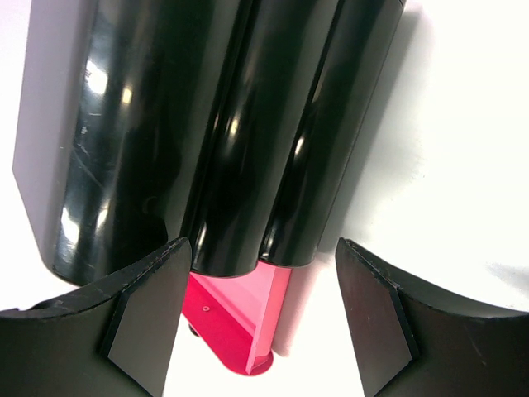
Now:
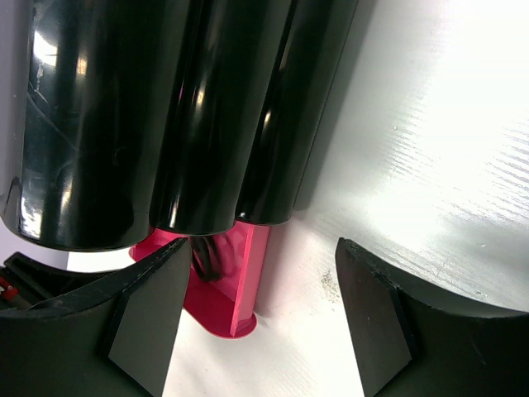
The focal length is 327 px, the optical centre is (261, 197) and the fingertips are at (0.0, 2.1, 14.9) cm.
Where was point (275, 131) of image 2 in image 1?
[305, 165]
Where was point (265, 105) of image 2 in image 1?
[299, 130]
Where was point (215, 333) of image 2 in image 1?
[233, 370]
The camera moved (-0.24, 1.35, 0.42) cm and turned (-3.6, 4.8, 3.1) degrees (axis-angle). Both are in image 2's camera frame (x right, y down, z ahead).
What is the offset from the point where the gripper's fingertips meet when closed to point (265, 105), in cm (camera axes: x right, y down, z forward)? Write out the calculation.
In image 1: (299, 130)
Lens distortion: small
Corrected for the turn = (299, 130) rotated by (3.6, -4.8, -3.1) degrees = (268, 107)
Shift in x = 268 - 265 = 3 px, too small to triangulate
Depth ≈ 19.3 cm
Right of the camera = (x - centre x) × depth / focal length = (265 - 261) × 19.3 / 327 = 0.2 cm
Down from the camera = (y - centre y) × depth / focal length = (105 - 197) × 19.3 / 327 = -5.4 cm
Offset = (right, down, depth) - fingertips = (0.2, -5.4, 19.3) - (0.0, 2.1, 14.9) = (0.2, -7.5, 4.4) cm
Would closing now pinch that exact spot? no
